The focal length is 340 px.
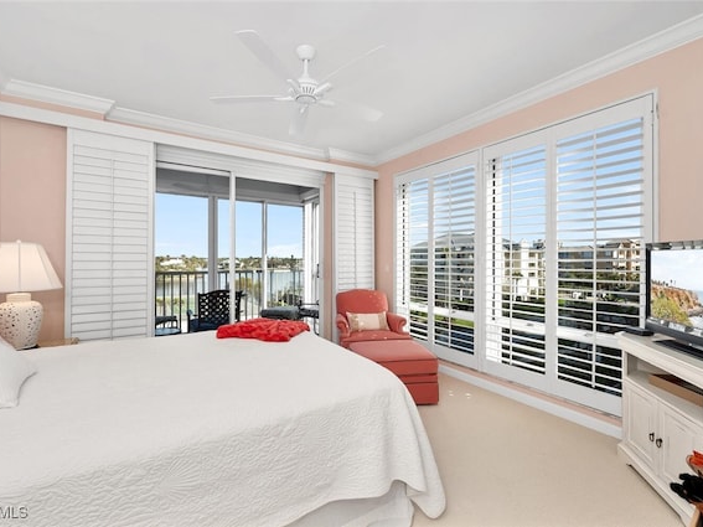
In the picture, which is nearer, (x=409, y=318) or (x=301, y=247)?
(x=409, y=318)

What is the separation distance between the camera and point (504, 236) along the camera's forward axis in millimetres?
3267

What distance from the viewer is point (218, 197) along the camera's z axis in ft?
13.7

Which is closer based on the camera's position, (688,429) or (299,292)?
(688,429)

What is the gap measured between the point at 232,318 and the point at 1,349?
2518 mm

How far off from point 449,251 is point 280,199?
256 centimetres

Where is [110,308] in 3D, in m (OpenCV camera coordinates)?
(-2.21, 0.41, 3.05)

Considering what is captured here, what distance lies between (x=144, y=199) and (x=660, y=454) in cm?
419

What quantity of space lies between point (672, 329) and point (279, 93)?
10.3 feet

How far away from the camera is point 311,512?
1.45 meters

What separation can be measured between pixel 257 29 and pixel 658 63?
2633mm

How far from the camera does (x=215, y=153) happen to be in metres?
3.70

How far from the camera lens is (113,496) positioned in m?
1.01

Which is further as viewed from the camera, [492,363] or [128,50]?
[492,363]

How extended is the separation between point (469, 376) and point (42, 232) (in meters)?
4.16

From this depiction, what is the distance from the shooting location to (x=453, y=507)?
5.84 feet

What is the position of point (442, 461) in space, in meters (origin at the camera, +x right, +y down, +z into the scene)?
(0.56, 1.24, 2.18)

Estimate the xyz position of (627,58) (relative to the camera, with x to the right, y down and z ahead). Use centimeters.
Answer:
(191, -142, 246)

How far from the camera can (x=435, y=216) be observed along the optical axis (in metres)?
3.96

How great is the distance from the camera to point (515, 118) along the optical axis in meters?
3.19

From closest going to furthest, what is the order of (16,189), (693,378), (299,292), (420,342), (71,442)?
(71,442) < (693,378) < (16,189) < (420,342) < (299,292)

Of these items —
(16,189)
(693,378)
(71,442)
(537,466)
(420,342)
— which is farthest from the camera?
(420,342)

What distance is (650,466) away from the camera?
6.45ft
